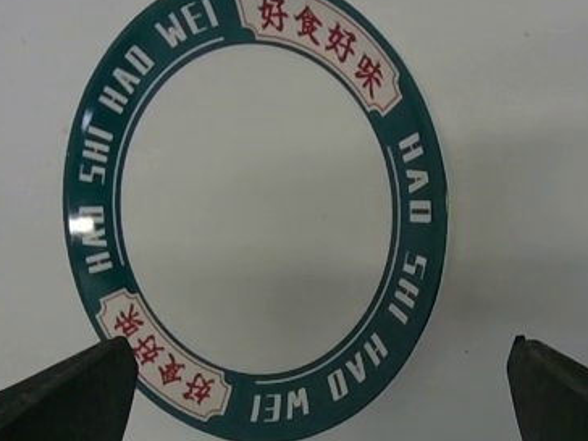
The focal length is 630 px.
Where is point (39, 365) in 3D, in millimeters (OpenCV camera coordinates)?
(-135, 78, 342)

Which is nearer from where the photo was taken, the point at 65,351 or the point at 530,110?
the point at 530,110

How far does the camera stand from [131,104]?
286 millimetres

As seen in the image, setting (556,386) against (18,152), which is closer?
(556,386)

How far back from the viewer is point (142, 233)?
0.290 m

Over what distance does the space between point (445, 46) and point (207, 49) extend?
0.325 feet

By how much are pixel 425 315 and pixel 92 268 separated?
0.532 ft

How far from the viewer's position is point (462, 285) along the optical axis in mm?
218

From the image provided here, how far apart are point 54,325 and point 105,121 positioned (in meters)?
0.114

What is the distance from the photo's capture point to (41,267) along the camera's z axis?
0.336 meters

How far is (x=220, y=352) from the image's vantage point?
0.272 m

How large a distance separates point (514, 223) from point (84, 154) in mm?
190

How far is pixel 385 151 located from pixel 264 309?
0.082 meters

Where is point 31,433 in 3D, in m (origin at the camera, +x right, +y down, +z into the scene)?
(-0.042, 0.034, 0.101)

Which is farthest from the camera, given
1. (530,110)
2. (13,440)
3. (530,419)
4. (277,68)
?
(277,68)

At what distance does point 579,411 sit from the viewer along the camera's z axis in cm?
9.9

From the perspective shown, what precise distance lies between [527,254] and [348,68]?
3.63 inches

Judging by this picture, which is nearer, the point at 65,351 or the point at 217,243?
the point at 217,243

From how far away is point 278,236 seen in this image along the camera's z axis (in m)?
0.254

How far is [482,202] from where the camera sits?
0.213 m

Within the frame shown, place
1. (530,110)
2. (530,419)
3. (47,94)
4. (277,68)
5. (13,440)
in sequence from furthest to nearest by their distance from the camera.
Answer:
(47,94) > (277,68) > (530,110) > (530,419) > (13,440)

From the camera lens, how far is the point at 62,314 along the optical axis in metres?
0.329

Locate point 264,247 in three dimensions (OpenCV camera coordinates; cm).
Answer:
(-1.2, 1.1, 25.8)
